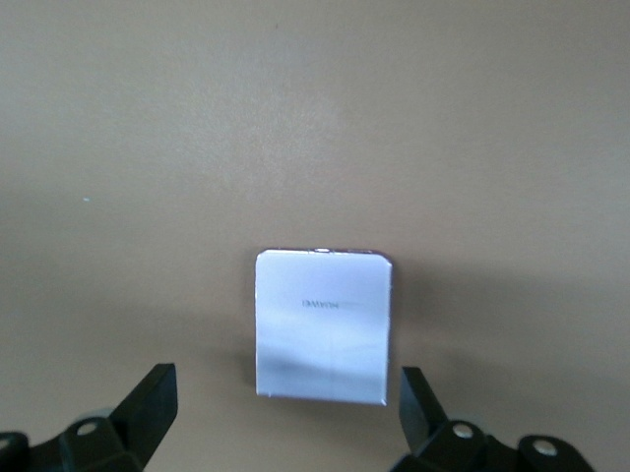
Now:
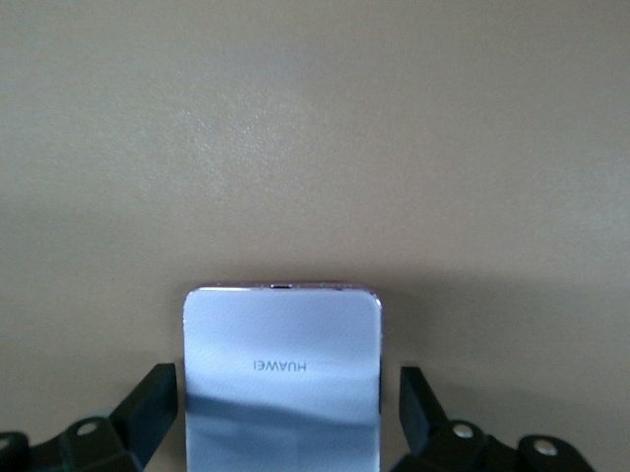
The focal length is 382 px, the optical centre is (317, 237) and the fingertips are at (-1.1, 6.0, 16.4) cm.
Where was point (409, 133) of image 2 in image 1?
[419, 129]
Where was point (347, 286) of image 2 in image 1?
[368, 252]
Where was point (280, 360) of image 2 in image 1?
[320, 301]
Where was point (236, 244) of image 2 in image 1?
[290, 221]
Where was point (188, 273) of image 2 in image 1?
[256, 241]
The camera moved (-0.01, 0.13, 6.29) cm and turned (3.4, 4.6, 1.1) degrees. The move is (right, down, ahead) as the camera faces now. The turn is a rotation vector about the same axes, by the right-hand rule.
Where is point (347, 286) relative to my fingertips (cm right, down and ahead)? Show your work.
Match in image 1: (368, 252)
Lens distortion: small
Without the rotation = (368, 252) rotated by (-3.4, -4.6, -1.1) degrees = (338, 274)
Parallax in y = 274 − 286 = -12 px
Pixels from centre = 274 − 237 = 37 px
Depth = (focal length × move down − pixels from centre × move ahead) / parallax = (382 × 0.13 − 37 × 6.29) / (-12) = (49.66 − 232.73) / (-12) = -183.07 / (-12) = 15.3 cm
Right of the camera = (x − centre x) × depth / focal length = (347 − 317) × 15.3 / 382 = 1.2 cm
Down from the camera = (y − centre y) × depth / focal length = (286 − 237) × 15.3 / 382 = 2.0 cm
From the fingertips = (right, down, depth) − fingertips = (1.2, 2.0, 15.3) − (-1.1, 6.0, 16.4) = (2.3, -4.0, -1.1) cm
Would closing now pinch that exact spot? no
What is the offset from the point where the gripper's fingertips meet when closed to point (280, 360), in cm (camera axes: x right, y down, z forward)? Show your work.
Match in image 1: (320, 301)
Lens distortion: small
Without the rotation = (320, 301) rotated by (-3.4, -4.6, -1.1) degrees = (291, 325)
Parallax in y = 325 − 360 = -35 px
Pixels from centre = 325 − 237 = 88 px
Depth = (focal length × move down − pixels from centre × move ahead) / parallax = (382 × 0.13 − 88 × 6.29) / (-35) = (49.66 − 553.52) / (-35) = -503.86 / (-35) = 14.4 cm
Right of the camera = (x − centre x) × depth / focal length = (280 − 317) × 14.4 / 382 = -1.4 cm
Down from the camera = (y − centre y) × depth / focal length = (360 − 237) × 14.4 / 382 = 4.6 cm
From the fingertips = (right, down, depth) − fingertips = (-1.4, 4.6, 14.4) − (-1.1, 6.0, 16.4) = (-0.3, -1.4, -2.0) cm
Would closing now pinch that exact spot? maybe
